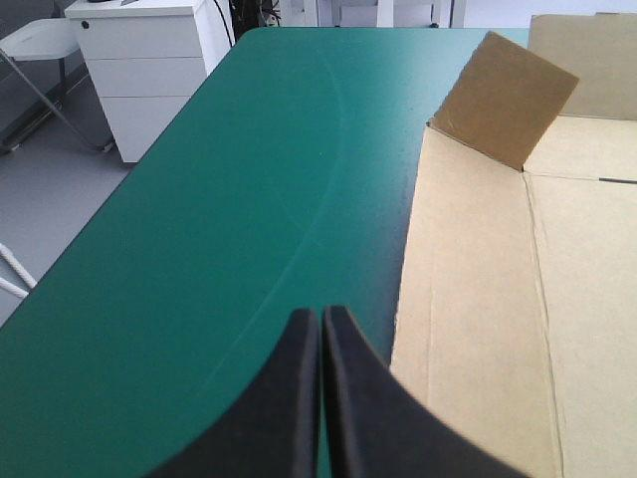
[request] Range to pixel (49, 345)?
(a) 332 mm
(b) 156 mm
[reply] (a)
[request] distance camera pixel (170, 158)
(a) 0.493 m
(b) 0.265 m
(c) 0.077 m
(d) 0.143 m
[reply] (a)
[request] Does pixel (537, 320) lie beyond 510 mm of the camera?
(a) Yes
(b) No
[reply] (b)
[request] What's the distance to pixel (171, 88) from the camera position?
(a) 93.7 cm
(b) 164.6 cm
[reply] (b)
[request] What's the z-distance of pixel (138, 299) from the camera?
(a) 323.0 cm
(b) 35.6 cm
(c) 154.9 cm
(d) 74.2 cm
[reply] (b)
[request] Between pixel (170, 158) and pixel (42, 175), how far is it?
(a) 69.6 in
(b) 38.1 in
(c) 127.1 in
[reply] (a)
